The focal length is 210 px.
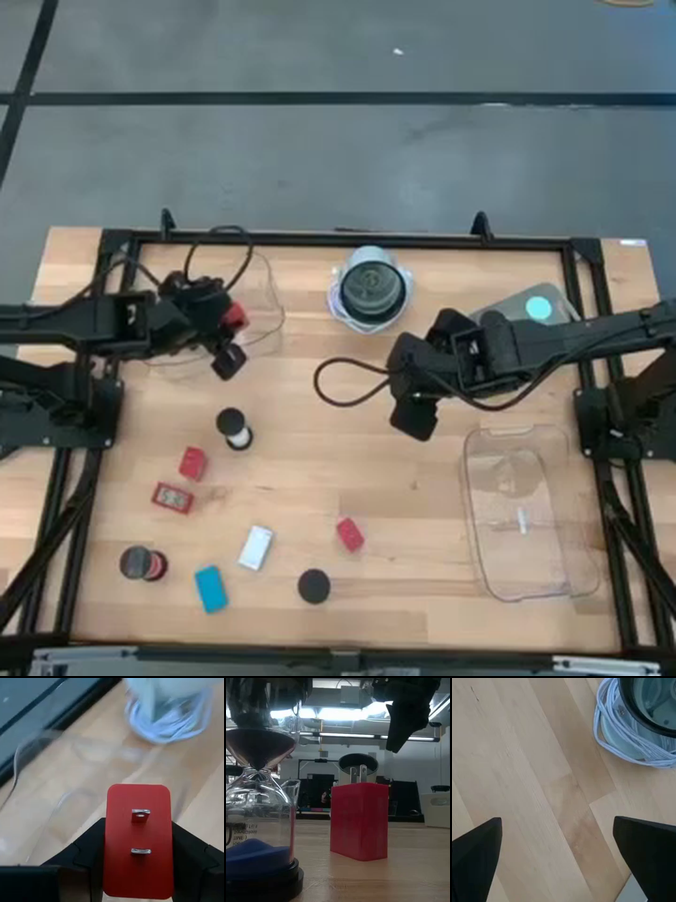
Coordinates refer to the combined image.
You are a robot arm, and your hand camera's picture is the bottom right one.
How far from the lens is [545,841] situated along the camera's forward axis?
0.260 metres

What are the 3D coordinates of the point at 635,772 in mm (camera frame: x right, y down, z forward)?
(99, -24, 310)

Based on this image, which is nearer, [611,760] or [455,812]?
[455,812]

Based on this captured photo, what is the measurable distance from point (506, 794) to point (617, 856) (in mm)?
166

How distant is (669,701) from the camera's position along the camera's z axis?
245 millimetres

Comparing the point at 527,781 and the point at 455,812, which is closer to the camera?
the point at 455,812

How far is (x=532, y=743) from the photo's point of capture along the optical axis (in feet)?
0.889

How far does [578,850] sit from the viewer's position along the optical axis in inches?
10.69

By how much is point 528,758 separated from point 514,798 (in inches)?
2.16

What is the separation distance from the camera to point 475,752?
248 mm

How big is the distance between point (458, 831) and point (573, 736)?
190 millimetres

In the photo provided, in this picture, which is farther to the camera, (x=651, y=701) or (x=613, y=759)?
(x=613, y=759)

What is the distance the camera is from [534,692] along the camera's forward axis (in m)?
0.281

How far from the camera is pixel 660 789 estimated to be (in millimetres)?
319

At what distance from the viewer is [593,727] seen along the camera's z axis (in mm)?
296

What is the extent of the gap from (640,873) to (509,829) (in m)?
0.188

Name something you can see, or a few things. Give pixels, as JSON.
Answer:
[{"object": "coiled white cable", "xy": [644, 746]}]

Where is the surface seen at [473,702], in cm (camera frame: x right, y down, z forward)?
(-11.4, -11.0, 25.5)
